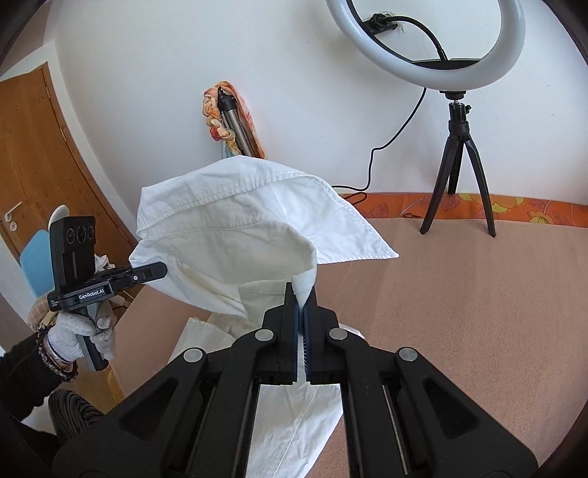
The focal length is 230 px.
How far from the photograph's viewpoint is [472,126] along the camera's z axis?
24.4 centimetres

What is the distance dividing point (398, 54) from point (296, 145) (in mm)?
285

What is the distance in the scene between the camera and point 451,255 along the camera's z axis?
0.269 m

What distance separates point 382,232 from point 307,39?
1.162 ft

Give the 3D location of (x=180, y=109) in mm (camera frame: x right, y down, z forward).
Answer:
(-319, -351, 504)

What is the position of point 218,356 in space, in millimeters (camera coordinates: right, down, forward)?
(-27, 43, 69)

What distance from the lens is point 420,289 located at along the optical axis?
254mm

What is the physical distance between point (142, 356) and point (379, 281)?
0.454 metres

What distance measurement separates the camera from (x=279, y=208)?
13.3 cm

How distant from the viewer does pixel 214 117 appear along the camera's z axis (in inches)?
15.48

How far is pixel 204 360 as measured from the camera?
2.47 inches

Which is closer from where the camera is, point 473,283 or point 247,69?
point 473,283

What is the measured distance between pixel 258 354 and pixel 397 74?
30.7 centimetres

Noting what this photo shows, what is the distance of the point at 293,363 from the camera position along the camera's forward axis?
0.223 ft

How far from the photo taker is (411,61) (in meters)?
0.182

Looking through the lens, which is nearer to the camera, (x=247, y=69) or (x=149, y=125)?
(x=247, y=69)

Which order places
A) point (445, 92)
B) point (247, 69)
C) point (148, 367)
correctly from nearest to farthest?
point (445, 92) < point (148, 367) < point (247, 69)
